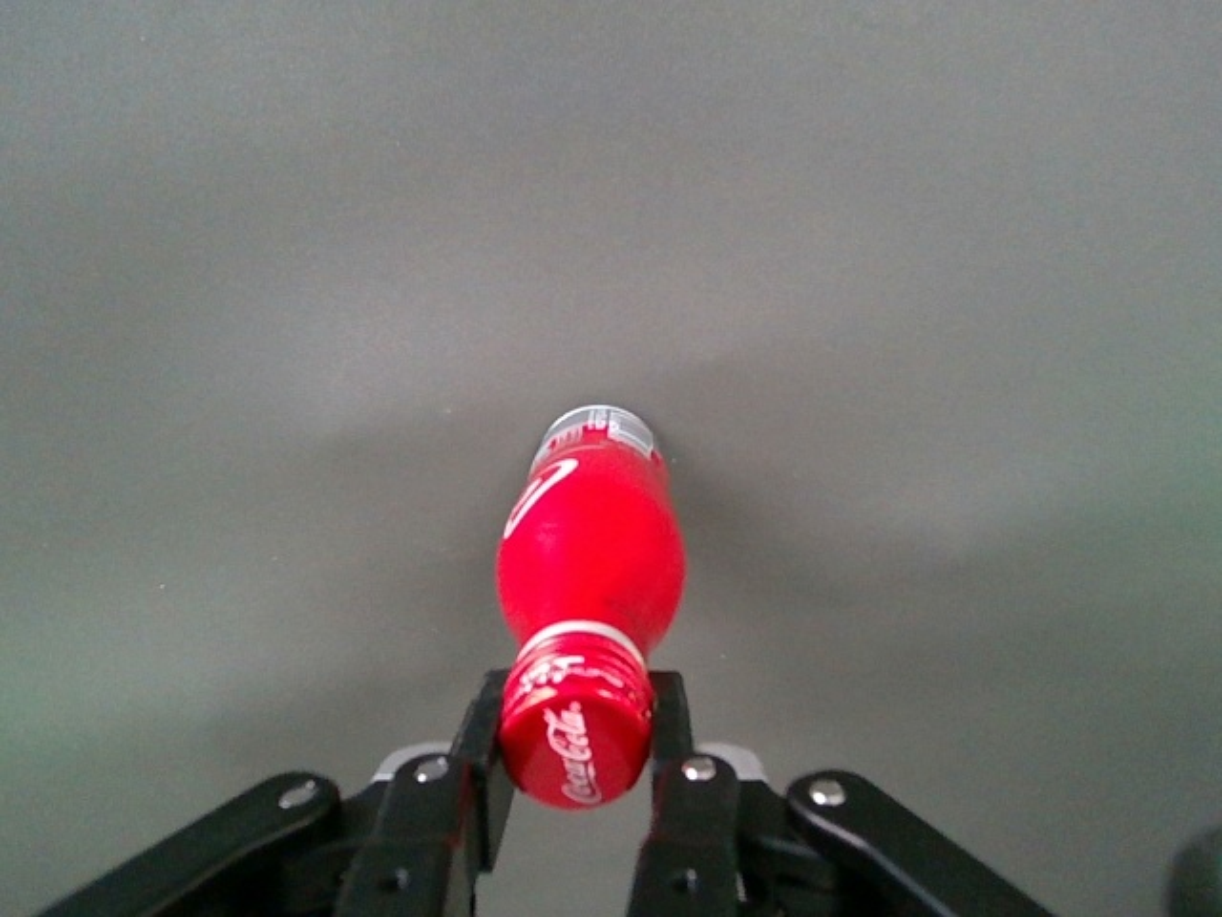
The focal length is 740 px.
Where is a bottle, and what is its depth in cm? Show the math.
Position in the image: (592, 554)
Edge pixels: (501, 607), (678, 607)
Span in pixels = 678 − 501 = 177 px
Real span ≈ 4.4 cm
Distance = focal length × real span / span in pixels = 740 × 4.4 / 177 = 18.4 cm
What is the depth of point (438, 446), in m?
0.312
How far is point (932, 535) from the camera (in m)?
0.335
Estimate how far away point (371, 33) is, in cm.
27.4
